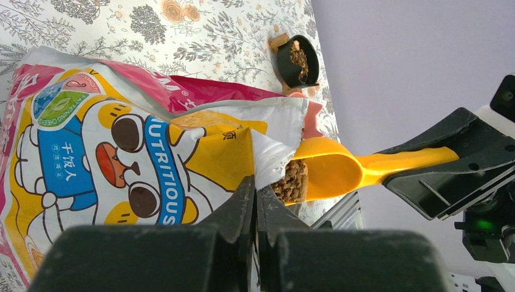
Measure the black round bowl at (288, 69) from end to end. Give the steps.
Real span ≈ 12.3 cm
Edges: (293, 37), (301, 87)
Span in pixels = √((301 − 293)² + (87 − 37)²) = 51 px
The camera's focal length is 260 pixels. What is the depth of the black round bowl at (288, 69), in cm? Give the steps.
Depth = focal length × real span ÷ span in pixels = 260 × 12.3 ÷ 51 = 62.7 cm
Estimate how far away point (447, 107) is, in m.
0.674
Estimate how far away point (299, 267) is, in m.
0.031
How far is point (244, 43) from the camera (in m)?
0.570
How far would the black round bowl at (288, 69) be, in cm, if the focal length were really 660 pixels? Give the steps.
Depth = focal length × real span ÷ span in pixels = 660 × 12.3 ÷ 51 = 159.2 cm
